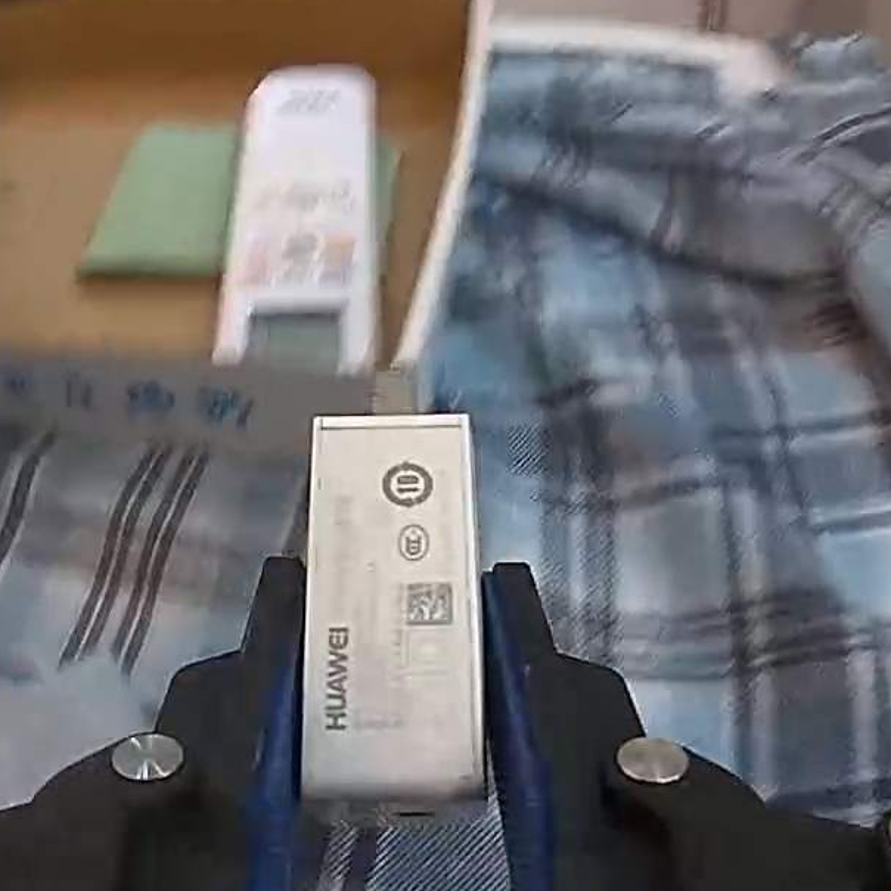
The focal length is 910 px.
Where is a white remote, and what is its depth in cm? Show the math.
Pixel: (301, 208)
Edges: (232, 208), (379, 223)
Span in pixels = sqrt((379 - 232)^2 + (223 - 208)^2) = 148 px
Actual span ≈ 4.3 cm
Depth = focal length * actual span / span in pixels = 910 * 4.3 / 148 = 26.4 cm
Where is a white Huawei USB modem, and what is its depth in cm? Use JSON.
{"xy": [396, 550], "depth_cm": 10.4}
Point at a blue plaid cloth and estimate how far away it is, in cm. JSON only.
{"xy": [832, 403], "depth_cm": 22.3}
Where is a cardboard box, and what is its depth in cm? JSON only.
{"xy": [95, 388], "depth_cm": 21.1}
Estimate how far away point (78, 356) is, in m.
0.20
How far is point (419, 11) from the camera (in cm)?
31.5
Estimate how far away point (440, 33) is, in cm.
31.9
